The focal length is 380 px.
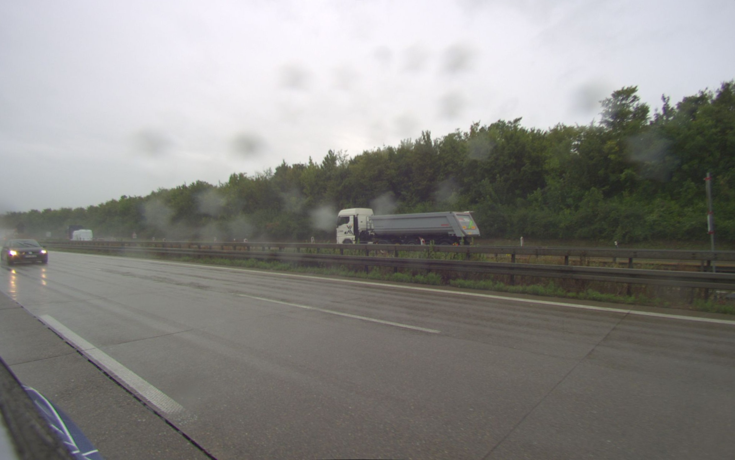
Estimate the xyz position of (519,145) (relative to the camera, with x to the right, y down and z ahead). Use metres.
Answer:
(14.86, -7.58, 35.99)

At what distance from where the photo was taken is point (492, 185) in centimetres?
3671

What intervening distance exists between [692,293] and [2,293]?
16126 mm

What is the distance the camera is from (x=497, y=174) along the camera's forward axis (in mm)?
36489

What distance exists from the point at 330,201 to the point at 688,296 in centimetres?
4711

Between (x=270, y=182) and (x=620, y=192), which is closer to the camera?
(x=620, y=192)

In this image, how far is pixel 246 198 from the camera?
67.1 meters

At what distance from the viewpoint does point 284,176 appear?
63116 millimetres

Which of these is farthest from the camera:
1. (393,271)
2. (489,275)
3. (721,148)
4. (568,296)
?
(721,148)

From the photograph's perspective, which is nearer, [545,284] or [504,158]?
[545,284]

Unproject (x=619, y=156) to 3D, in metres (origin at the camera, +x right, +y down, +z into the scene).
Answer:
(21.24, -5.79, 31.44)

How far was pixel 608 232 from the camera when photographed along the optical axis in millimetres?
29571

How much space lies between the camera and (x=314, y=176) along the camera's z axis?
60.9m

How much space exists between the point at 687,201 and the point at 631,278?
2575 centimetres

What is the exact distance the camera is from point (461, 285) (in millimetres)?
10457

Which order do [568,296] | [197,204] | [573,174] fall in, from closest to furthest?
[568,296] → [573,174] → [197,204]

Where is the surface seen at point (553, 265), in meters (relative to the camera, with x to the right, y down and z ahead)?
(4.74, 0.88, 9.42)

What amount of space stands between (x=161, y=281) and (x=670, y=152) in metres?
34.4

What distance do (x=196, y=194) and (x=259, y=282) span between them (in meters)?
74.9

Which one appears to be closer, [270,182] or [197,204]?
[270,182]

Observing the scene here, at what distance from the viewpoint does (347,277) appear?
12.0 metres

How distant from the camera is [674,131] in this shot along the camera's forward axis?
28600 millimetres

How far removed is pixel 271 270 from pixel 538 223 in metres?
25.7
